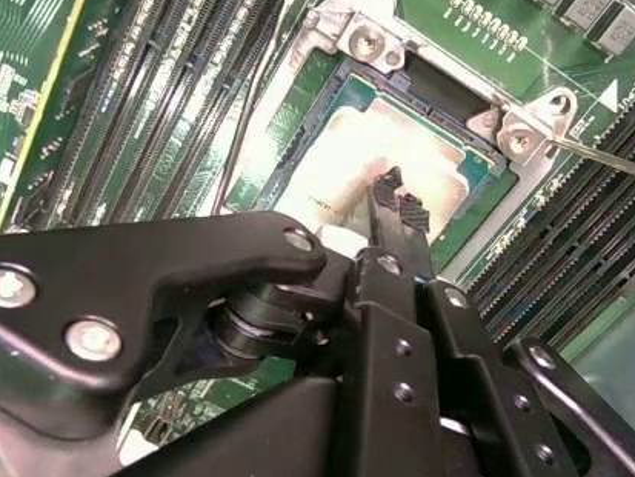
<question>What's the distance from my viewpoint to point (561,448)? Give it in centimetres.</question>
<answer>8.7 cm, roughly.</answer>
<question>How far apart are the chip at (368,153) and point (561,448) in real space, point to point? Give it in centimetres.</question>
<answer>Straight line: 9.1 cm.</answer>
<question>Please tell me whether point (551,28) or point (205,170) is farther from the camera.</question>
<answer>Point (205,170) is the more distant one.</answer>
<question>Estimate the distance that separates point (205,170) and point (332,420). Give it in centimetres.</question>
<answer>I get 10.5 cm.</answer>
